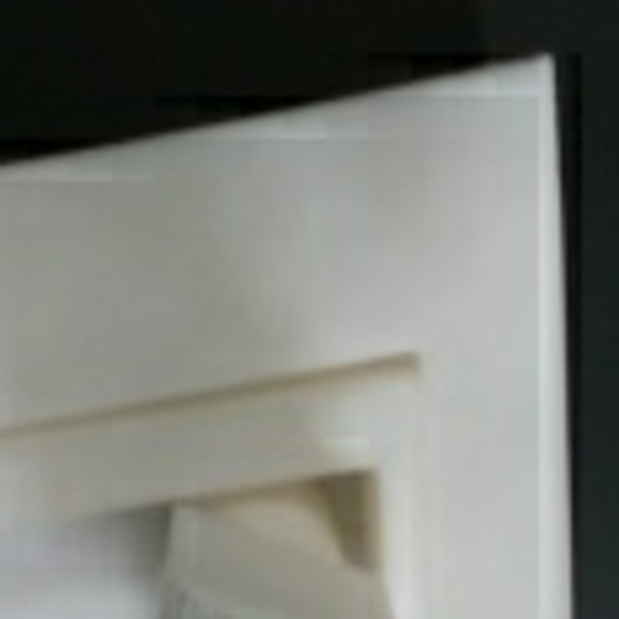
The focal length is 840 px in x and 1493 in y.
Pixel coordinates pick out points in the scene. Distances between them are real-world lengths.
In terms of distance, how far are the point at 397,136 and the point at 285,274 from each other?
0.018 meters

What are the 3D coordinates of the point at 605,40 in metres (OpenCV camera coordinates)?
(0.049, -0.025, 0.144)

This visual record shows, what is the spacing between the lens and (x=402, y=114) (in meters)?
0.116

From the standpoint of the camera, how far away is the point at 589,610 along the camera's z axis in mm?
152

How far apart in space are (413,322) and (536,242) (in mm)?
18

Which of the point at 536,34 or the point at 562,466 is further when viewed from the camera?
the point at 536,34

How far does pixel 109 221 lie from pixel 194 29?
0.033 meters

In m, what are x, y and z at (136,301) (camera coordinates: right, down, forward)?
(-0.024, -0.001, 0.115)

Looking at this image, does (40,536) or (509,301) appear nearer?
(509,301)

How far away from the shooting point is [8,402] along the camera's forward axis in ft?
0.375

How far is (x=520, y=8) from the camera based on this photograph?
5.61 inches

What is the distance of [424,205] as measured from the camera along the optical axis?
117 millimetres

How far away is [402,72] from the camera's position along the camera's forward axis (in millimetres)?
142

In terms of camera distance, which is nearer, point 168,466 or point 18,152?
point 168,466

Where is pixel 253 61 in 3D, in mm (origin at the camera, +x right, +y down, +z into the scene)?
(-9, -23, 140)

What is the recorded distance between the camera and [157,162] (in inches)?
4.46

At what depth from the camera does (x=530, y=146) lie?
0.117 meters

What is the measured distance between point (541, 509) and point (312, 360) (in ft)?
0.114

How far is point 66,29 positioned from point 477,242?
69 mm

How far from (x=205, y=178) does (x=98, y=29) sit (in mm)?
35

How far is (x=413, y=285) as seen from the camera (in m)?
0.118
